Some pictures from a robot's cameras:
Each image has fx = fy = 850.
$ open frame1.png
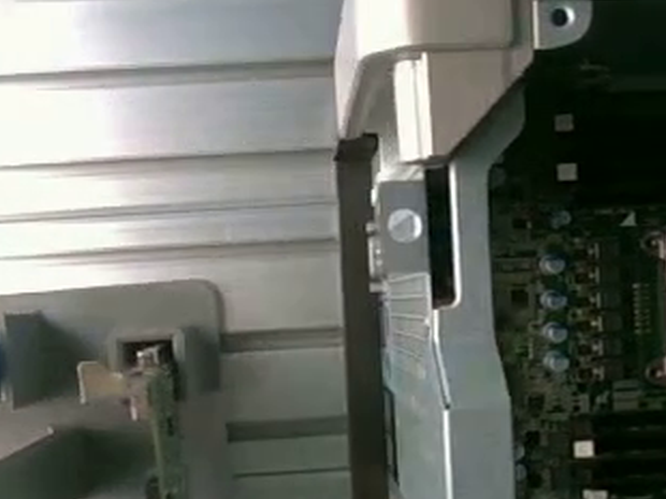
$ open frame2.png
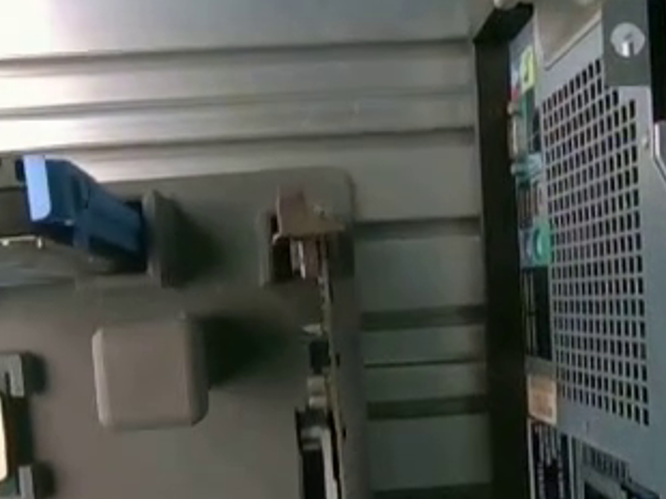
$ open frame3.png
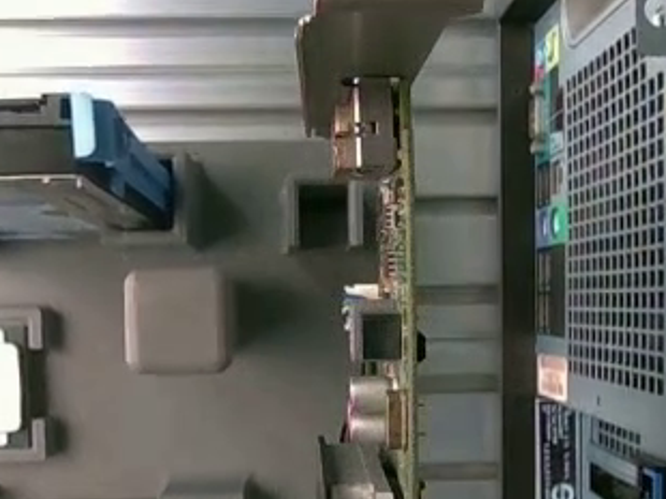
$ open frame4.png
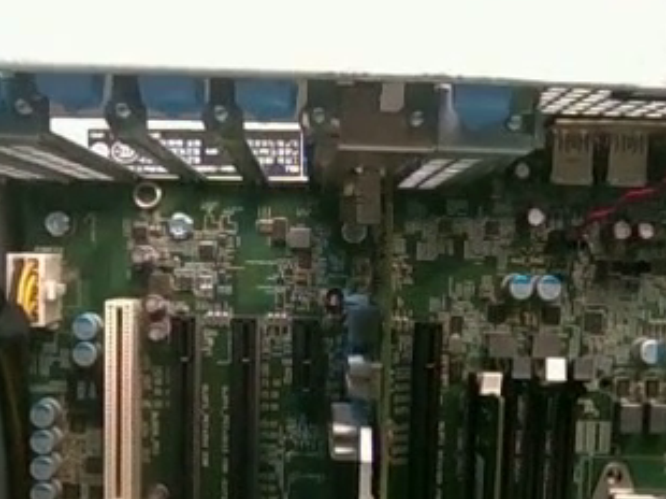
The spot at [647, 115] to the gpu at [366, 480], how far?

Close to 13.4 centimeters.

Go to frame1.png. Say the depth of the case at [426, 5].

Maybe 21.4 centimeters.

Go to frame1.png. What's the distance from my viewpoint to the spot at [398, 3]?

Roughly 21.6 centimeters from the viewpoint.

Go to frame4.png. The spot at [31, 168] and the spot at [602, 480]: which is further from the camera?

The spot at [602, 480] is farther.

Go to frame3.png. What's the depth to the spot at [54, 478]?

About 36.2 centimeters from the camera.

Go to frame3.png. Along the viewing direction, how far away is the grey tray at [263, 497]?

I'd say 36.8 centimeters.

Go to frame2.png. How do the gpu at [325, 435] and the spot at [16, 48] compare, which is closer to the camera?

Going with the gpu at [325, 435].

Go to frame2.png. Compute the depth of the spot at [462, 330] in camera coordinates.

The depth is 37.8 centimeters.

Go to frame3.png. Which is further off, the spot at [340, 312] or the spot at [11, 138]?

The spot at [340, 312] sits farther back.

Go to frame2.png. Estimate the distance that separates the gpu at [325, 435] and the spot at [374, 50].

17.9 centimeters or so.

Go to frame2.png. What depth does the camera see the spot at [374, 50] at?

38.5 centimeters.

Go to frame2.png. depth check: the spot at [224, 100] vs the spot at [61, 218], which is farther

The spot at [224, 100], I'd say.

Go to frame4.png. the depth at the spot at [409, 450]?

Estimated at 28.7 centimeters.

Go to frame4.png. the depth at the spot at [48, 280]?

It's about 26.9 centimeters away.

